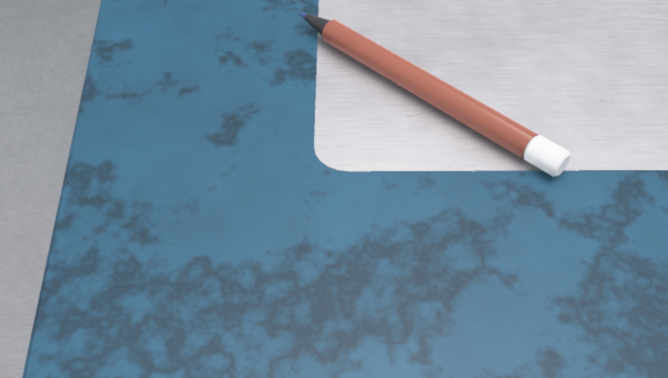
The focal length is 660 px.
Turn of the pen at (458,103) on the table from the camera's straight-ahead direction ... 44°
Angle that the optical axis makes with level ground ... 48°
